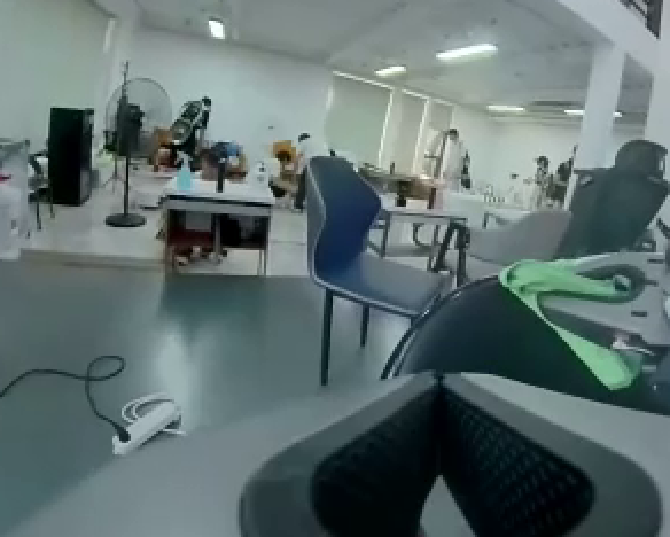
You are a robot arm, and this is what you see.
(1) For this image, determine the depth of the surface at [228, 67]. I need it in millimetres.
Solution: 5143 mm
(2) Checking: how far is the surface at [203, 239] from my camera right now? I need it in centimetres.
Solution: 215.2 cm
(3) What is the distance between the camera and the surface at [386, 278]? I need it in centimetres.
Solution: 123.5 cm
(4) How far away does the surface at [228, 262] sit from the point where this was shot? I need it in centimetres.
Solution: 286.0 cm
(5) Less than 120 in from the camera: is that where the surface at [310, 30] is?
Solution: no
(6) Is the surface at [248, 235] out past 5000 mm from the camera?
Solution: no
